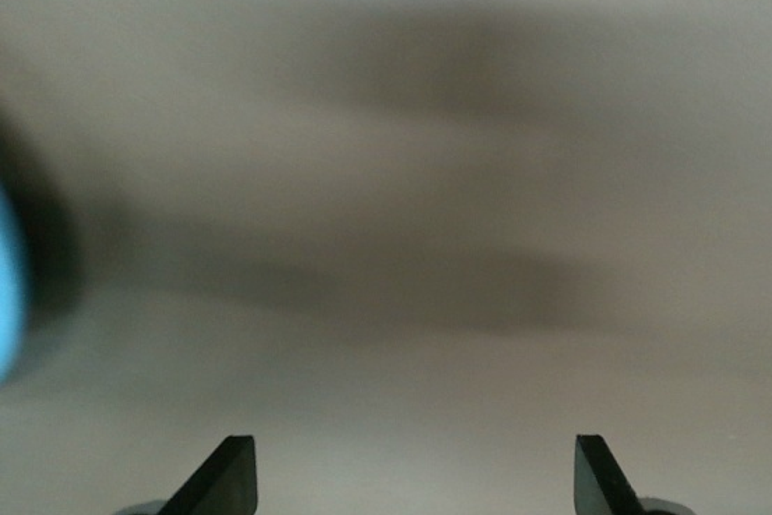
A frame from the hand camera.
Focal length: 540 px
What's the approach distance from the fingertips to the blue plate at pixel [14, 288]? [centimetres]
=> 3.4 cm
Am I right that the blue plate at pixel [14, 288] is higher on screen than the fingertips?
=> Yes
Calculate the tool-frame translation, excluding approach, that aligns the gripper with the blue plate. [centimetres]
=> Left: 14.8 cm; up: 4.3 cm
